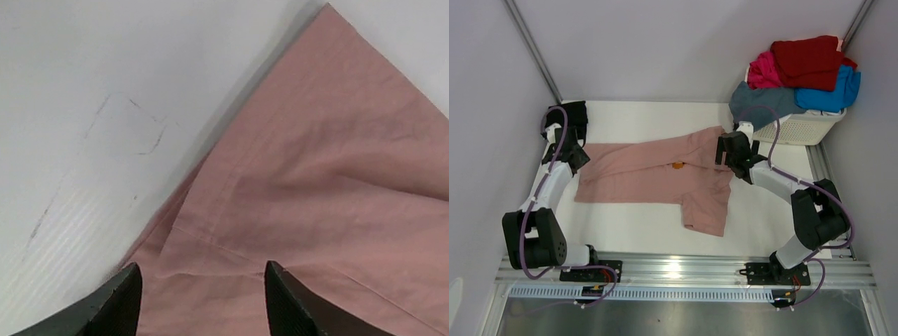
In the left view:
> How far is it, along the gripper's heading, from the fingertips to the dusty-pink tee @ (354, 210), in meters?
0.095 meters ahead.
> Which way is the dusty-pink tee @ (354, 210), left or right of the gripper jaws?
That's right.
